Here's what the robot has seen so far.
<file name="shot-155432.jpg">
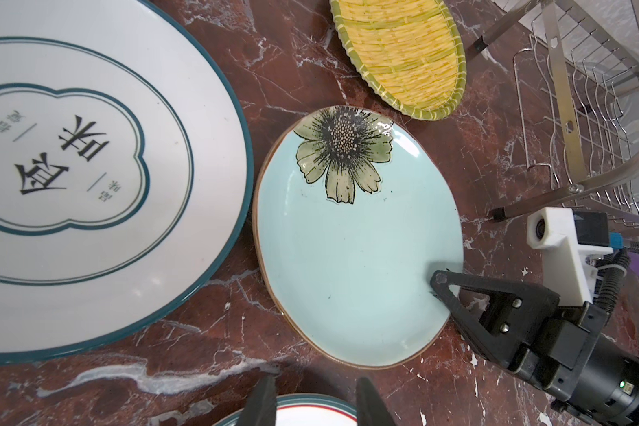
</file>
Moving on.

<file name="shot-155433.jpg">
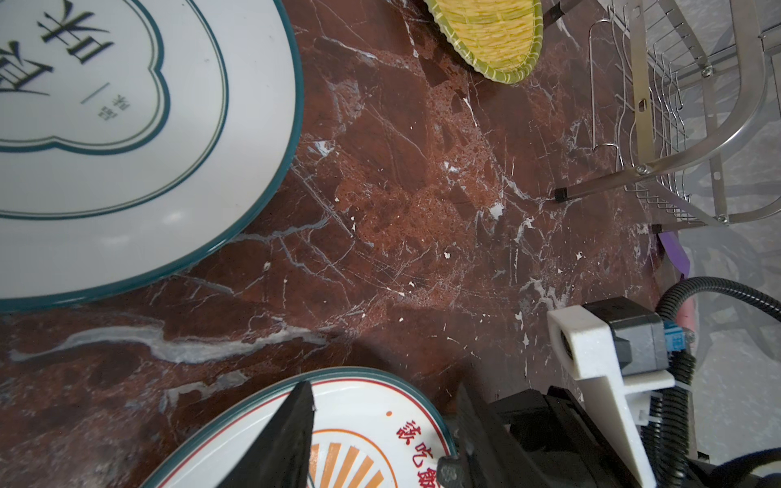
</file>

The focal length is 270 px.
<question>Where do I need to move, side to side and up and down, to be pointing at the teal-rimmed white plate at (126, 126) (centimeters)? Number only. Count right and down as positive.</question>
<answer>[-12.0, -7.6]</answer>
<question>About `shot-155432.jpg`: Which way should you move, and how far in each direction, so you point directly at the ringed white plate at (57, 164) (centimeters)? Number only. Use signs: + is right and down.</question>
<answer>[-14.4, -5.4]</answer>
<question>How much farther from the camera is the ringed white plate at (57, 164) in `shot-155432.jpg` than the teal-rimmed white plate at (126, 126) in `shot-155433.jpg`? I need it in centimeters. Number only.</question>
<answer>2.6</answer>
